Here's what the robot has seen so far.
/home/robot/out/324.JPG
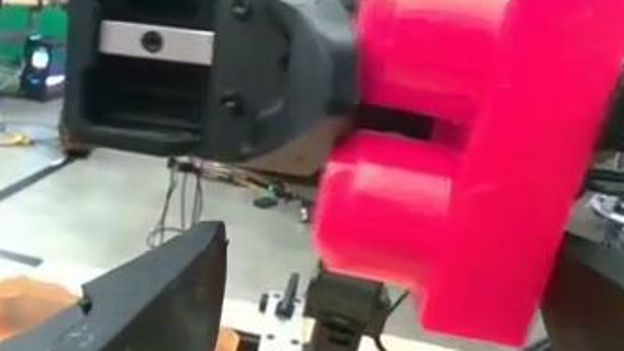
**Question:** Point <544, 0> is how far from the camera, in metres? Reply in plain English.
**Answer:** Approximately 0.085 meters.

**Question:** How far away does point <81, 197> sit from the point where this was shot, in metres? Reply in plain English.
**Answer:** Point <81, 197> sits about 3.335 meters away.

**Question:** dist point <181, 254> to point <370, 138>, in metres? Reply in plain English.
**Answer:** Best guess: 0.037 meters.

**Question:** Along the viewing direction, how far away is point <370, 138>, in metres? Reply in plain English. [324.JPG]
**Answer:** Looks like 0.103 meters.

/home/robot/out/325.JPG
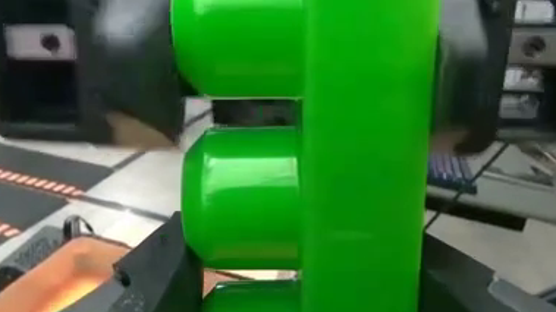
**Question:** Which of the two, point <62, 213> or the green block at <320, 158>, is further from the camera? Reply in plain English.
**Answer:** Point <62, 213> is deeper.

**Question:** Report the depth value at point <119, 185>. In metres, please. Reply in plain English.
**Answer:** Approximately 2.974 meters.

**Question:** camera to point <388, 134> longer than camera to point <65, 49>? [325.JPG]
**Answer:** No.

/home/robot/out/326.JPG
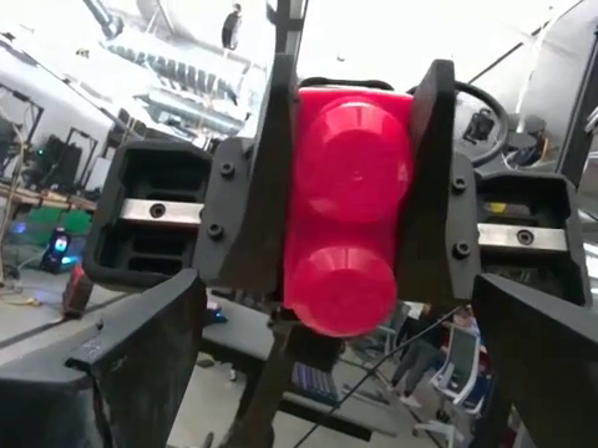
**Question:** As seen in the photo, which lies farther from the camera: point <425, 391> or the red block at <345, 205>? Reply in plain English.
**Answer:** Point <425, 391> is the more distant one.

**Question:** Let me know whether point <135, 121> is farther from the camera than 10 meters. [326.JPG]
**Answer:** No.

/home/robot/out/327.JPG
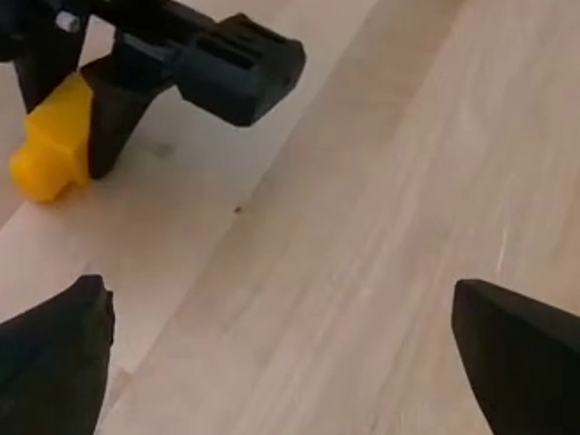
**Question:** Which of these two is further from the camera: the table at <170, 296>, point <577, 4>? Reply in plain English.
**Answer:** Point <577, 4>, it's more distant.

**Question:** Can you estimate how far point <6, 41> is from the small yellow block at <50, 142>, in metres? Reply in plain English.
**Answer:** About 0.059 meters apart.

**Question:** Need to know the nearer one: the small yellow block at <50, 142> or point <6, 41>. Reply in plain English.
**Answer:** Going with point <6, 41>.

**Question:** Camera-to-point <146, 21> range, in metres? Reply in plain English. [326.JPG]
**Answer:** 4.425 meters.

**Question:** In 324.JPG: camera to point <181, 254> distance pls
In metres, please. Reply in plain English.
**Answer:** Roughly 0.094 meters.

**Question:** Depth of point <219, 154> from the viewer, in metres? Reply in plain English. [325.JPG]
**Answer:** It's 0.087 meters away.

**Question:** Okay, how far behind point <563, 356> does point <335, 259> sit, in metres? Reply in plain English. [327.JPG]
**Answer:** It's 0.200 meters farther away.

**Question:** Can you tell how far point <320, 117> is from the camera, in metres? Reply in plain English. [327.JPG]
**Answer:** The depth is 0.320 meters.

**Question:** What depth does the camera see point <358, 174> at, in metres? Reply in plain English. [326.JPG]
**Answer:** It's roughly 0.093 meters from the lens.

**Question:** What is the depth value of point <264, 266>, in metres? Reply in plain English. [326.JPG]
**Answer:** That's 0.118 meters.

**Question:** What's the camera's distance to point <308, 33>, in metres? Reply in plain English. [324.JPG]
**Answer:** 0.105 meters or so.

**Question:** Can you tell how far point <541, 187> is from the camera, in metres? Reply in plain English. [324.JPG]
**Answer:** Looks like 0.093 meters.

